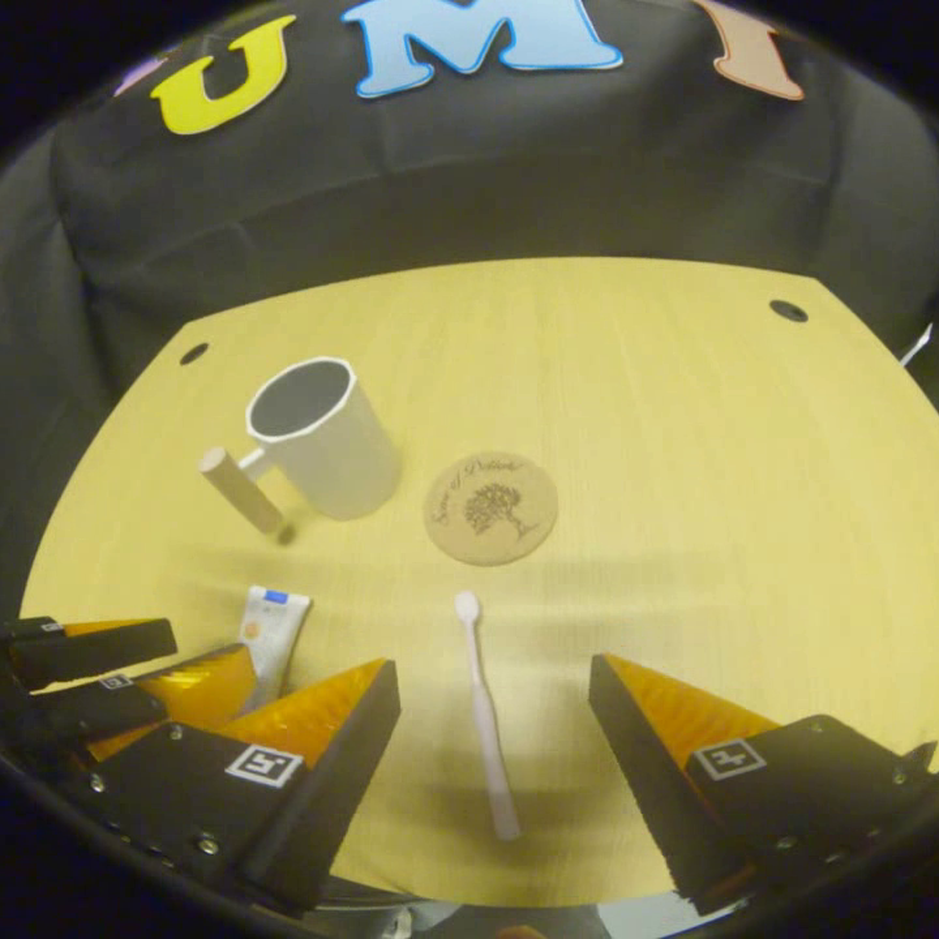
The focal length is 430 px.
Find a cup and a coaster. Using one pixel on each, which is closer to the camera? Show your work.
Cup: pixel (335, 425), depth ≈ 20.3 cm
Coaster: pixel (492, 497), depth ≈ 26.4 cm
Depths: 20.3 < 26.4
Answer: cup
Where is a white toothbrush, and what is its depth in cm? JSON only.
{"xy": [504, 817], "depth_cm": 15.7}
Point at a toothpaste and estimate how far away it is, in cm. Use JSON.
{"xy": [271, 621], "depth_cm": 21.8}
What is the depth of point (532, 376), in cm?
33.1
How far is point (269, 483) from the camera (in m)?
0.303
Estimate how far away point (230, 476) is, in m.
0.192
